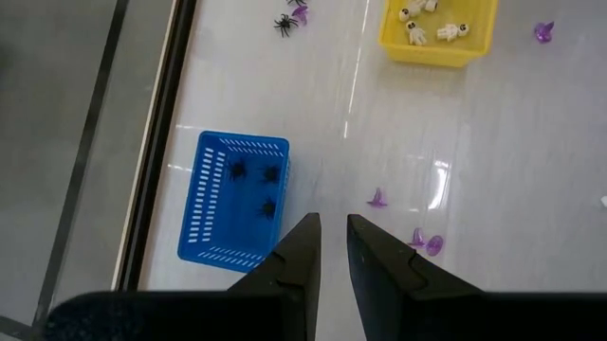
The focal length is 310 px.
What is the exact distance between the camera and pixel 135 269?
1.375 feet

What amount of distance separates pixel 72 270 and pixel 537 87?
1.829 meters

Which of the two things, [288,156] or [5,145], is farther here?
[5,145]

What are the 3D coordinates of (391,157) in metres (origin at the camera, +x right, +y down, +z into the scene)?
(0.103, -0.019, 0.372)

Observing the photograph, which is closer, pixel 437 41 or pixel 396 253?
pixel 396 253

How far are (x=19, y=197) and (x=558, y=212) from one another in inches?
84.46

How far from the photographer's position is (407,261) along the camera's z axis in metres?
0.070

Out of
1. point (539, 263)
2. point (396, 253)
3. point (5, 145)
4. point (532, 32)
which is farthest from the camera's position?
point (5, 145)

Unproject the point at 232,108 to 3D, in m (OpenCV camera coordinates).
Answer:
(-0.102, -0.091, 0.427)

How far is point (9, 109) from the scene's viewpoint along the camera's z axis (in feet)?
5.464

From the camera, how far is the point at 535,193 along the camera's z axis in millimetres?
334

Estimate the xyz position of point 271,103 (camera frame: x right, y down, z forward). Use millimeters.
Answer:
(-47, -94, 416)

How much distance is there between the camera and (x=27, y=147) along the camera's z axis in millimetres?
1602

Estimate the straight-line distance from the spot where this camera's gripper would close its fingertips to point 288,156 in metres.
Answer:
0.257

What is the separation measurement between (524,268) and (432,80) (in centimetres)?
23.6

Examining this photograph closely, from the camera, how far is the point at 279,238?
15.27 inches

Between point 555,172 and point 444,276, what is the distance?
363 mm

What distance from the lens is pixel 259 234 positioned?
1.274ft

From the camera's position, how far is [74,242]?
1451mm

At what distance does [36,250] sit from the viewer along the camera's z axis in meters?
1.496

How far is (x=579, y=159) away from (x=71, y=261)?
184.4 centimetres

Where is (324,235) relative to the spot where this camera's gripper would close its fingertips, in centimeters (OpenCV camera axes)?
(1.3, 5.7, 26.8)

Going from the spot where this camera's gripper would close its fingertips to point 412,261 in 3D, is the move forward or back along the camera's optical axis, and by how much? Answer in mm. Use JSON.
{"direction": "back", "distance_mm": 40}

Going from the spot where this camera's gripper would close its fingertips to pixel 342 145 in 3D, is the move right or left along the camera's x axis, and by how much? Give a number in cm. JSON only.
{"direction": "right", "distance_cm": 3.6}

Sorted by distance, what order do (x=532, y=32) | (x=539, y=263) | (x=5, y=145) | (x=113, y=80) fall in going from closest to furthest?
(x=539, y=263) < (x=532, y=32) < (x=113, y=80) < (x=5, y=145)

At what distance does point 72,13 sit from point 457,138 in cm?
212.9

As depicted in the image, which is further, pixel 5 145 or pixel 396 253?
pixel 5 145
